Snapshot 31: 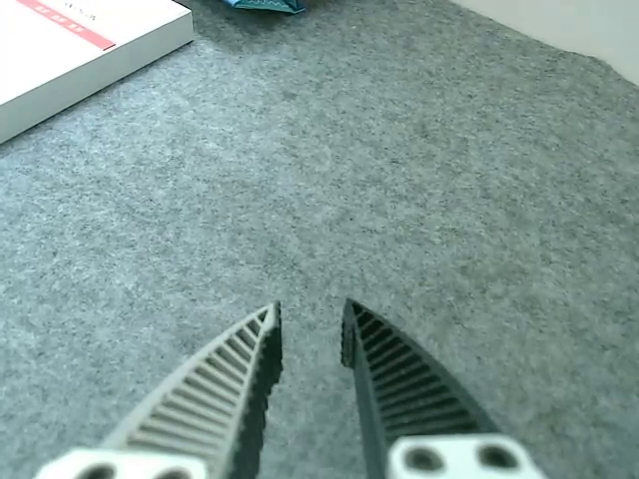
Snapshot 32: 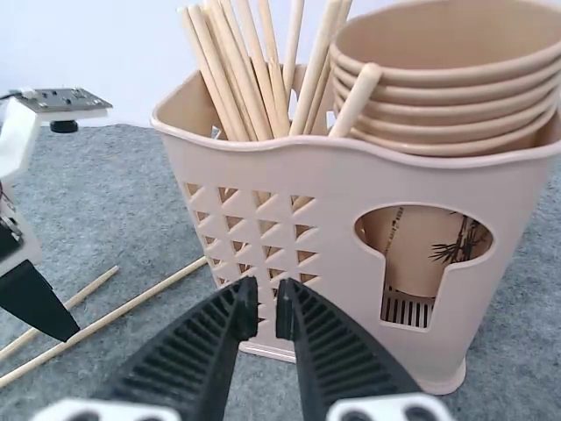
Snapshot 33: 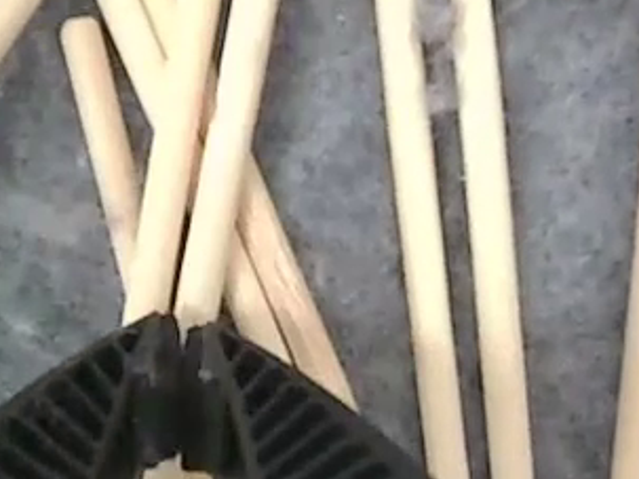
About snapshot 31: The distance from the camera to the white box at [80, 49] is 27.1 cm.
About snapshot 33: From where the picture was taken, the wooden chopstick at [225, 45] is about 13.0 cm away.
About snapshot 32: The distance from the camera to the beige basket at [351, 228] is 15.9 cm.
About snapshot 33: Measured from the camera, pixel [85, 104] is 12.8 cm away.
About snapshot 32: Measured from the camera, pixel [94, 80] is 47.8 cm away.
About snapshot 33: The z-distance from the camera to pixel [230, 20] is 12.8 cm.
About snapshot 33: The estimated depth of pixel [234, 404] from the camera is 11.1 cm.
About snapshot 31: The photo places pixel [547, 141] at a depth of 31.1 cm.
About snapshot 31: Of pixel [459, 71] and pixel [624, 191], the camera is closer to pixel [624, 191].
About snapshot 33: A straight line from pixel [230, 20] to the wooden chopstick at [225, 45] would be 0.4 cm long.
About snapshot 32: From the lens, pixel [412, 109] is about 11.8 cm away.
